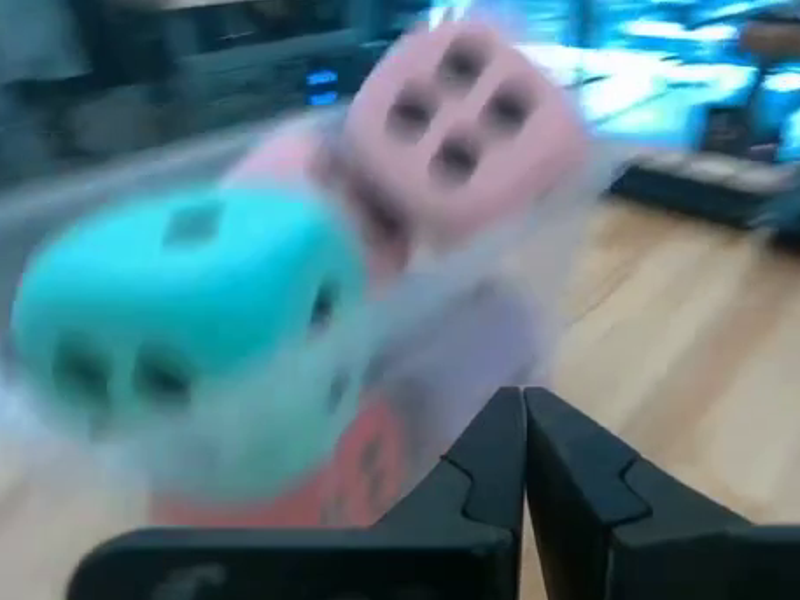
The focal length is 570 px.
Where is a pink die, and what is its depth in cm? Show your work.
Position in the image: (464, 135)
Endpoints: (394, 50), (527, 203)
Apparent span = sqrt((527 - 394)^2 + (203 - 50)^2) = 203 px
Physical span ≈ 7.8 cm
Distance = focal length * physical span / apparent span = 570 * 7.8 / 203 = 21.9 cm
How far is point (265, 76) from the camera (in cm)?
333.2
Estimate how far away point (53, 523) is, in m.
0.271
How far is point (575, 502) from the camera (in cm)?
7.0
